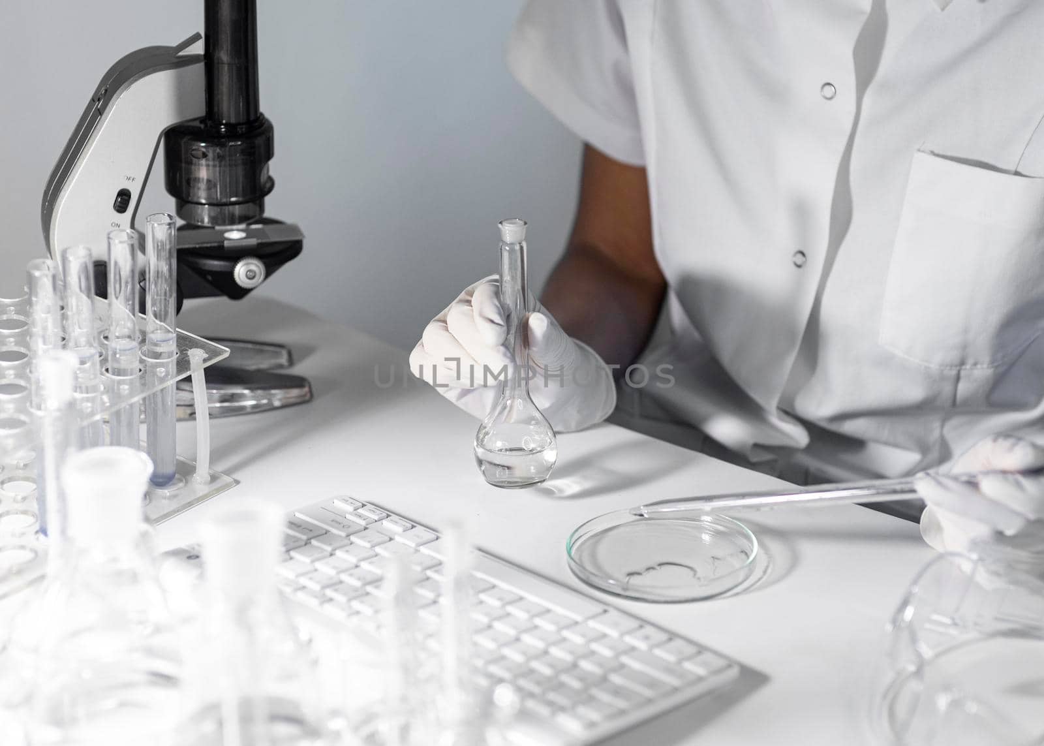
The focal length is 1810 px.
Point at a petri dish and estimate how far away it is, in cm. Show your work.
Pixel: (662, 556)
Opposite edges: (566, 554), (756, 556)
Size in pixels = √((756 - 566)² + (556 - 554)²) = 190 px
Actual size ≈ 9.2 cm
Distance from the camera = focal length × actual size / size in pixels = 1810 × 9.2 / 190 = 87.6 cm
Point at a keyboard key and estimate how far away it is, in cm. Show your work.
Pixel: (658, 668)
Opposite edges: (621, 655), (692, 679)
Size in pixels = √((692 - 621)² + (679 - 655)²) = 75 px
Actual size ≈ 3.2 cm
Distance from the camera = focal length × actual size / size in pixels = 1810 × 3.2 / 75 = 77.2 cm
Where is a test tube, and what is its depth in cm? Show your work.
Pixel: (160, 344)
Opposite edges: (160, 212), (162, 486)
Size in pixels = √((162 - 160)² + (486 - 212)²) = 274 px
Actual size ≈ 13.4 cm
Distance from the camera = focal length × actual size / size in pixels = 1810 × 13.4 / 274 = 88.5 cm
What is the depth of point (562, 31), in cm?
123.5
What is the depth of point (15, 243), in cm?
120.4
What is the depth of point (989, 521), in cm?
83.0
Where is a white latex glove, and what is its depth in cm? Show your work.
Pixel: (487, 356)
Opposite edges: (424, 330), (614, 397)
Size in pixels = √((614 - 424)² + (397 - 330)²) = 201 px
Actual size ≈ 11.1 cm
Distance from the camera = focal length × actual size / size in pixels = 1810 × 11.1 / 201 = 100.0 cm
